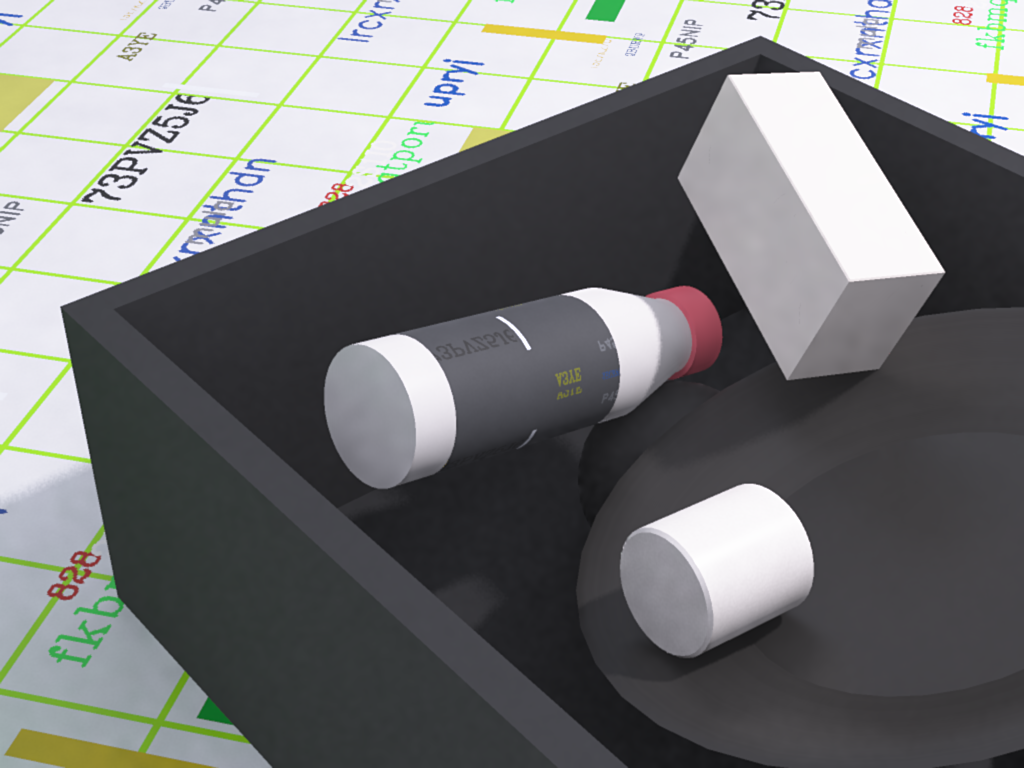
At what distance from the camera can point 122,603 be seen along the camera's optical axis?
0.609 meters

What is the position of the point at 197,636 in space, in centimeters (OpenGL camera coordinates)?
(-9.9, -7.9, -55.7)

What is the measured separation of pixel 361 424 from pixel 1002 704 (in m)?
0.197

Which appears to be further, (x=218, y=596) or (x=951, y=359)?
(x=951, y=359)

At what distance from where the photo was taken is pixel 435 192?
0.602 metres

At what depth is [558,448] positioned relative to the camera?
670 millimetres

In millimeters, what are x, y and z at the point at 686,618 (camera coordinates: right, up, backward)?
(47, -63, -478)

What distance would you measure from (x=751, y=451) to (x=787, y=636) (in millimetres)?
83

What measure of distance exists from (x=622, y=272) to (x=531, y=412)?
0.540 ft

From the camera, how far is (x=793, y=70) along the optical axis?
2.184 ft

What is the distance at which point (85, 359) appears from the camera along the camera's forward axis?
541mm

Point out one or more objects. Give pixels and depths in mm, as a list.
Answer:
- cylinder (716,569): 471 mm

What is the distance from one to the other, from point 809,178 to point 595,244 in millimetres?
135

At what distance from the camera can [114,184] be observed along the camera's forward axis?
0.847m

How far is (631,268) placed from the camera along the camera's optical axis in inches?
27.04

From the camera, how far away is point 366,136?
88.2 cm

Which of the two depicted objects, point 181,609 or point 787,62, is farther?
point 787,62

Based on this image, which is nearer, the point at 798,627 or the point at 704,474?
the point at 798,627
